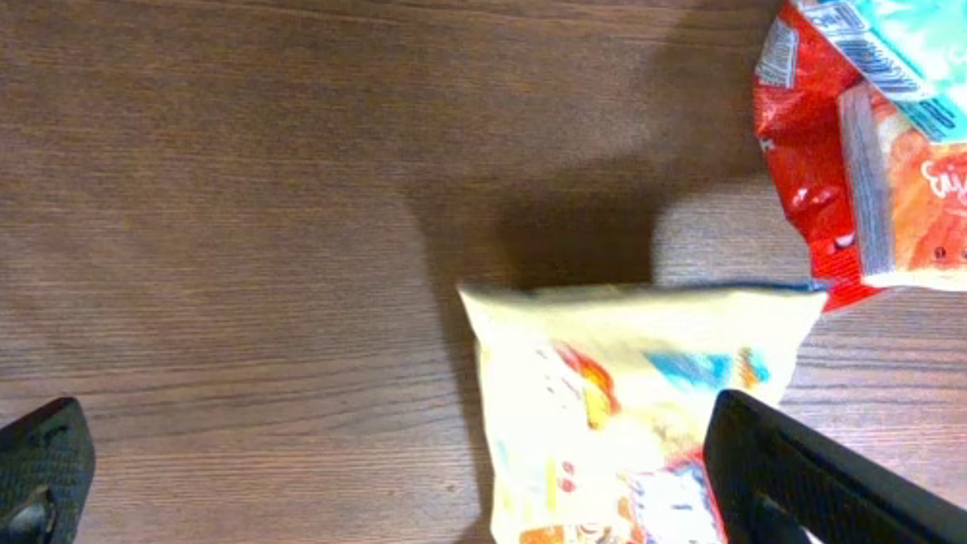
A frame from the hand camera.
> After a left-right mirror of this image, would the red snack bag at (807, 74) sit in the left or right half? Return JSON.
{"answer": "left"}
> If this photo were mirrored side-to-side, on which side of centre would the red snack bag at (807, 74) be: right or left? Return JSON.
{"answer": "left"}
